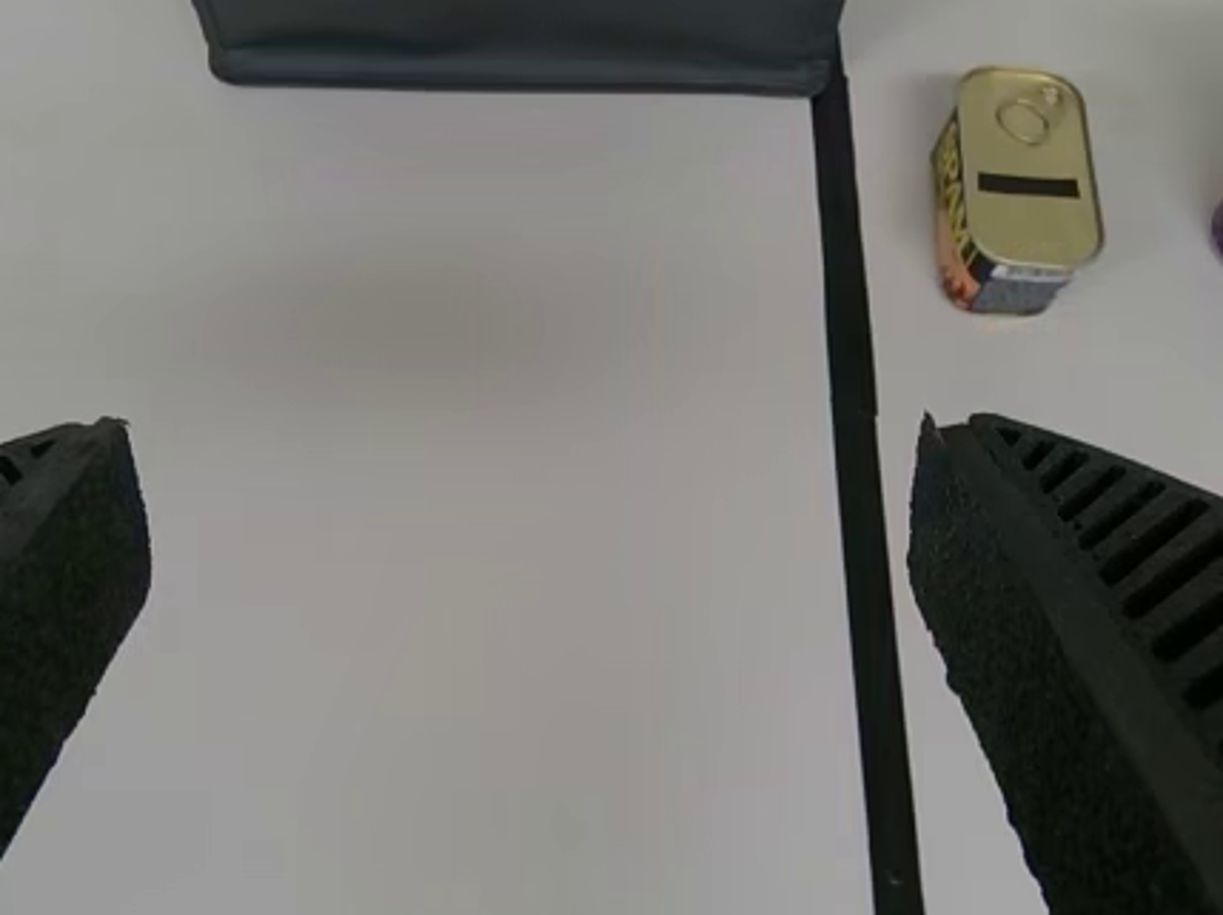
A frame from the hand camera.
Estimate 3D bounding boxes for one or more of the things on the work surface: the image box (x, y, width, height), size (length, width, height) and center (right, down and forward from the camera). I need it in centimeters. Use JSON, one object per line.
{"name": "gold tin can", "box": [932, 68, 171, 248], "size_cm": [10.5, 6.3, 4.9], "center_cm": [17.3, -11.3, 48.6]}

